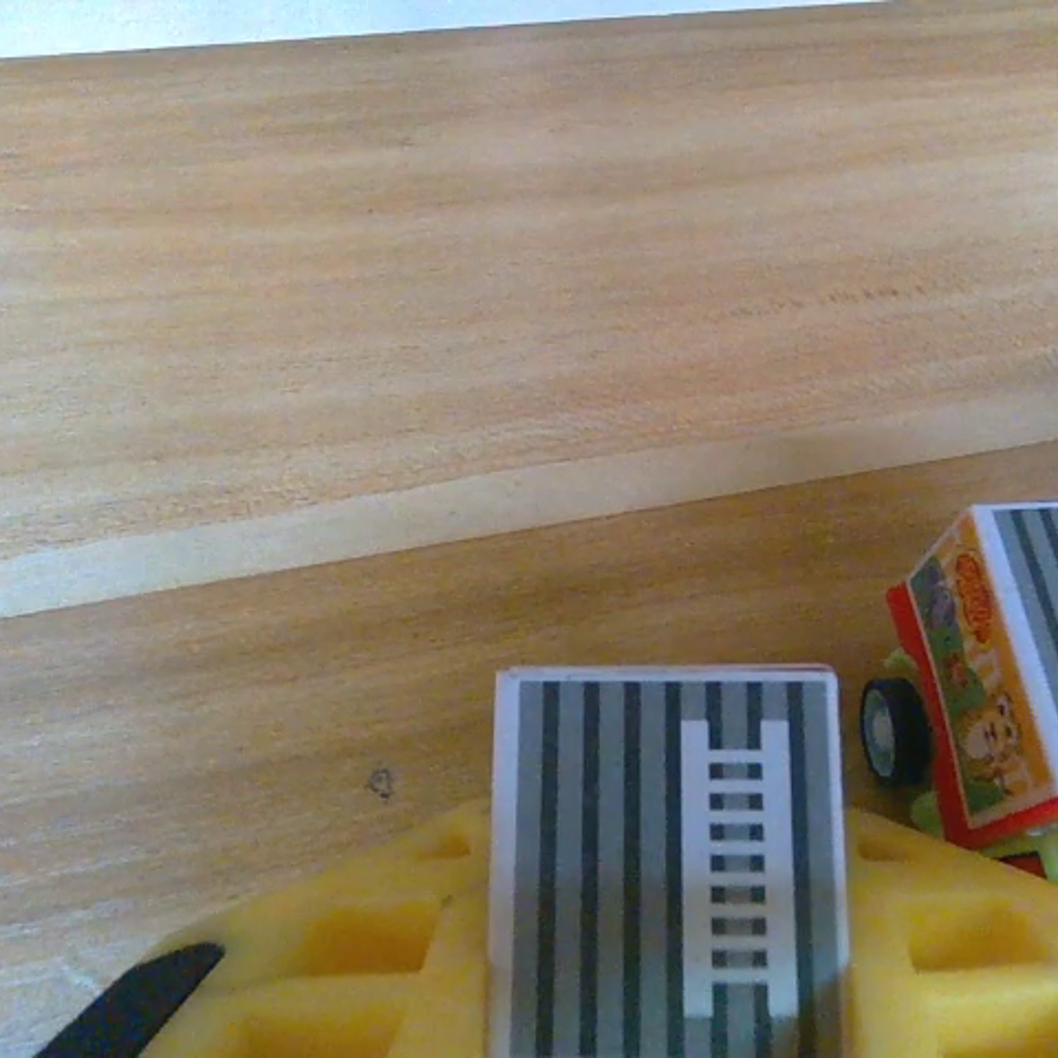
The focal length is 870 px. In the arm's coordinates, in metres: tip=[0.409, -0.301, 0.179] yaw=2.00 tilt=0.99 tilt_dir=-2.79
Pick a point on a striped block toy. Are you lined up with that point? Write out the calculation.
Striped block toy: pixel (668, 849)
Where the gripper would land, going straight down: (650, 851)
Error right in the image ~ -0.002 m
Error up in the image ~ -0.005 m
Image right, in the arm's axes = (cos(yaw), sin(yaw)) = (cos(2.00), sin(2.00)) = (-0.416, 0.909)
Image up, in the arm's axes = (-sin(yaw), cos(yaw)) = (-0.909, -0.416)
Move = error right * image right + error up * image up = -0.002 * (-0.416, 0.909) + (-0.005) * (-0.909, -0.416) = (0.005, 0.000) m
New position = tip + move = (0.409, -0.301) + (0.005, 0.000) = (0.414, -0.301) m
Length of the move = sqrt(0.005**2 + 0.000**2) = 0.005 m
Lined up (within 0.02 m)? 0.005 < 0.02, so yes
